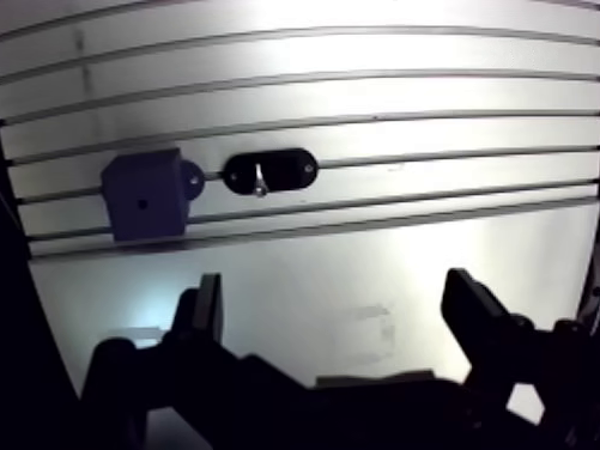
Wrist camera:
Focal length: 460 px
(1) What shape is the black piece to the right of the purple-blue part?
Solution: It is elongated with rounded ends, like a stretched oval.
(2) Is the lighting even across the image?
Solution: No, some parts of the pale surface are bright while the gripper and the edges are very dark.
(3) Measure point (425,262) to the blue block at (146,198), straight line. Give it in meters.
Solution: A straight line from point (425,262) to the blue block at (146,198) would be 0.348 m long.
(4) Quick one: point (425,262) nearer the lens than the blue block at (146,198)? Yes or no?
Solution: no
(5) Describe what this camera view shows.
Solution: A dark gripper reaches in from the bottom over a pale, flat surface crossed by several long grooves. A dark purple-blue boxy part and a black piece with a small light-coloured bit in its middle sit along the grooves.
